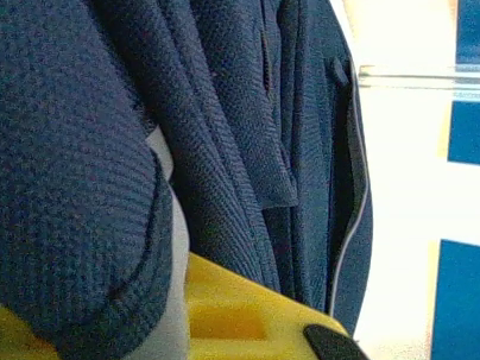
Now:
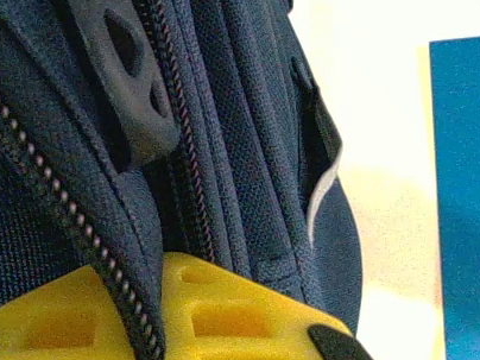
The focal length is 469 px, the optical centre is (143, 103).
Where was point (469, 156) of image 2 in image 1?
[463, 353]
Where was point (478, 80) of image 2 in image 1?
[478, 284]
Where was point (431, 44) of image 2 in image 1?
[442, 241]
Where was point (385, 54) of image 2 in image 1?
[400, 238]
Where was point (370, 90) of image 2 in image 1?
[381, 266]
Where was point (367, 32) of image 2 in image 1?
[387, 215]
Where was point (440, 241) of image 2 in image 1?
out of view
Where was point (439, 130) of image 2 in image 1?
[437, 320]
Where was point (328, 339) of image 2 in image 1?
on the gripper
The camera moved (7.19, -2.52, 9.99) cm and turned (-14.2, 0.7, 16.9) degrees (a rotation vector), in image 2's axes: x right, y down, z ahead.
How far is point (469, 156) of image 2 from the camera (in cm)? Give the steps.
Same point in image 1: (463, 353)
Lens distortion: too large to triangulate
Depth by eye ≈ 52.5 cm
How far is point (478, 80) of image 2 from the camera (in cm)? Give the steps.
Same point in image 1: (478, 284)
Lens distortion: too large to triangulate
Depth by eye ≈ 52.4 cm
